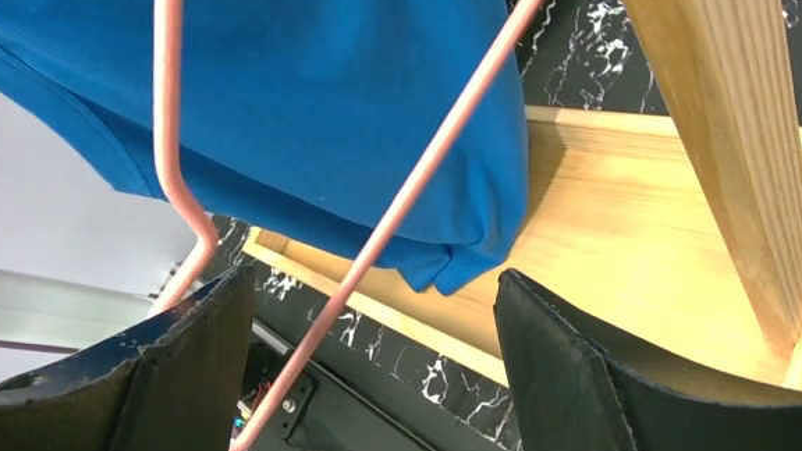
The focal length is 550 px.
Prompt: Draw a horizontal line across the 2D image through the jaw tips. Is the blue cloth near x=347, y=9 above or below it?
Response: Above

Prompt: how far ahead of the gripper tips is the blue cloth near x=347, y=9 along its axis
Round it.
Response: 0.24 meters

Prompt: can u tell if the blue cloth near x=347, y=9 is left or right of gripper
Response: Left

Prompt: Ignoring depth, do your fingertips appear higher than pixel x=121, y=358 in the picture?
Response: Yes

